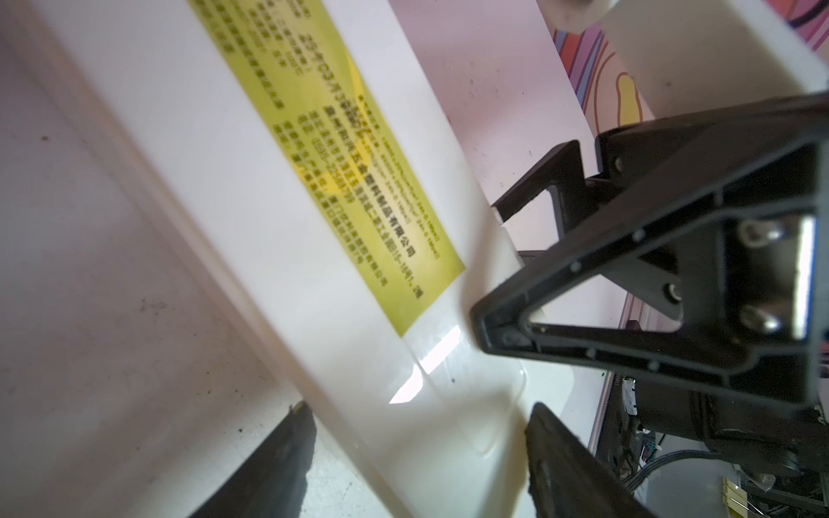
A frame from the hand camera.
Should the TCP slide left or right to align with the yellow label strip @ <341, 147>?
left
Quick check: fingertips to the yellow label strip, along the approach axis, how far? (Unit: meters)
0.017
How far vertically does the yellow label strip sit from the gripper's forward line, in the gripper's own frame? (Unit: meters) Positive means down.
-0.077
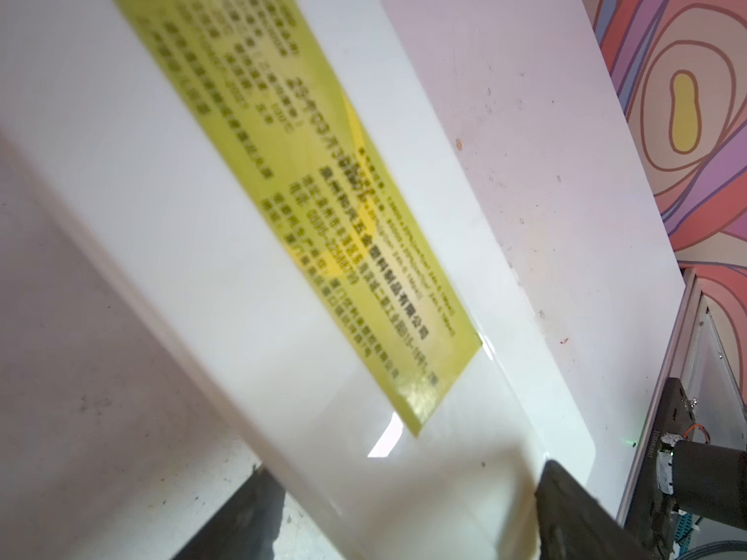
Should the TCP slide left or right to align with the dispenser @ <215, 215>?
left
How far vertically does the dispenser @ <215, 215> sit from the gripper's forward line, in the gripper's own frame? (Unit: meters) Use signs: + is down.
-0.073
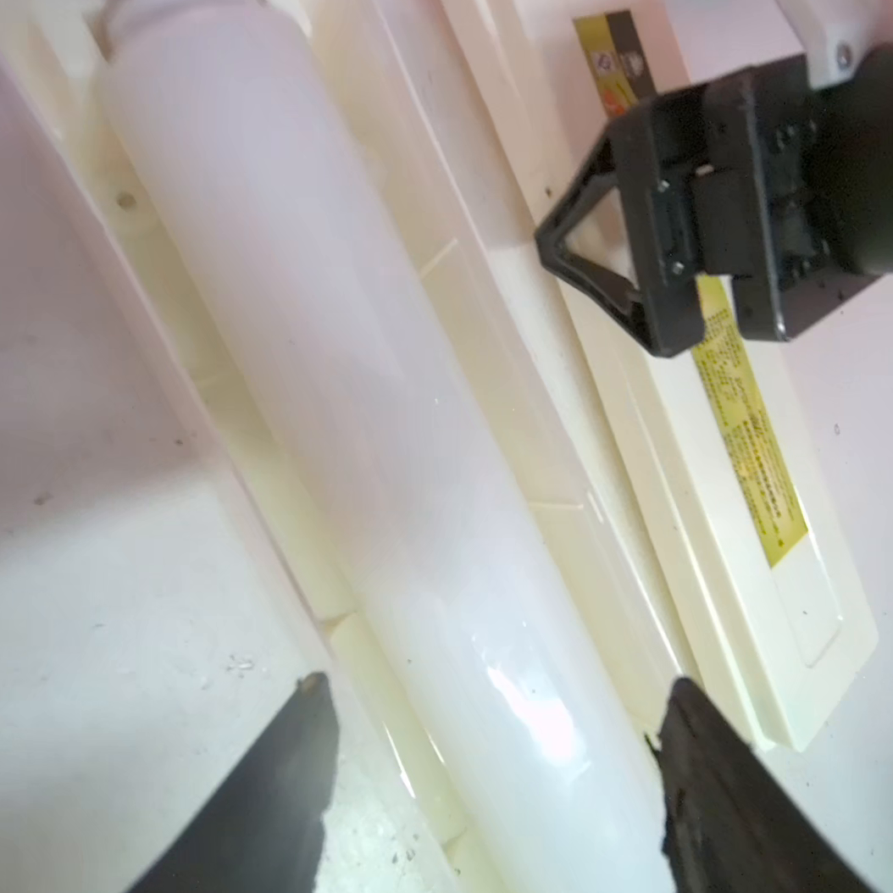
Should the TCP slide left or right to align with the translucent-white plastic wrap roll @ <334, 372>?
left
How far vertically does the translucent-white plastic wrap roll @ <334, 372> sit from the gripper's forward line, in the gripper's own frame? (Unit: meters) Count down as positive.
-0.025
